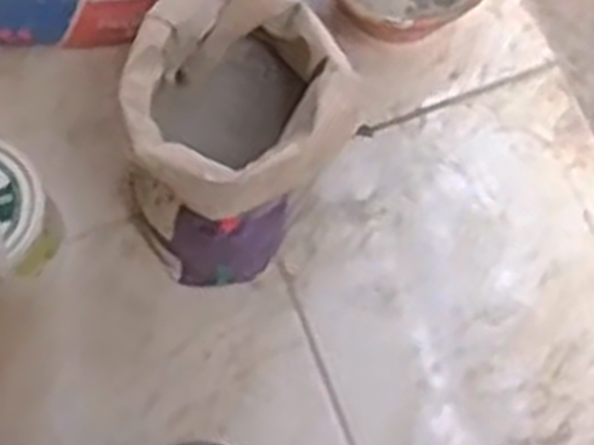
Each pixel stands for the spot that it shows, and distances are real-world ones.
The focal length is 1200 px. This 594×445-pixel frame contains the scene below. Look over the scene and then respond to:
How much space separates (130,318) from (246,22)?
17.24 inches

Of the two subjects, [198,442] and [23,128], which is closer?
[198,442]

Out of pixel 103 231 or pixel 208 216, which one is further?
pixel 103 231

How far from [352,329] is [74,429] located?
15.26 inches

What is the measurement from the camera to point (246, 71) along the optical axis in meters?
1.582

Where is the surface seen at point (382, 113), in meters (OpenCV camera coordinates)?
(0.120, -0.155, 1.712)

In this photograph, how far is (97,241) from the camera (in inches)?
64.86

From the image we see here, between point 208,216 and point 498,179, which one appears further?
point 498,179

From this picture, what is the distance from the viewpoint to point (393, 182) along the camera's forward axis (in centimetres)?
166.9

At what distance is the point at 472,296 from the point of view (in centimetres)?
161.4

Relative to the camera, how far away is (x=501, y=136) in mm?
1694

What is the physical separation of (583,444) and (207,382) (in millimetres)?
484

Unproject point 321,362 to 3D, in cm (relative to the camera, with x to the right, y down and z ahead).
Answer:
(3.1, 18.3, 160.1)

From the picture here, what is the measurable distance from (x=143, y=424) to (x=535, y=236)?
1.899 feet

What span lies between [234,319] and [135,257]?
0.162 m

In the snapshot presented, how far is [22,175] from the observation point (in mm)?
1460

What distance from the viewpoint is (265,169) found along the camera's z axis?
1372 mm

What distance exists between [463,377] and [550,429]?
0.124 m

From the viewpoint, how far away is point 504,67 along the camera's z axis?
1744 millimetres

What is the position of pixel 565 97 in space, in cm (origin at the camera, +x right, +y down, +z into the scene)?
(37.9, -17.9, 173.0)

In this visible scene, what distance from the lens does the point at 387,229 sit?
64.81 inches
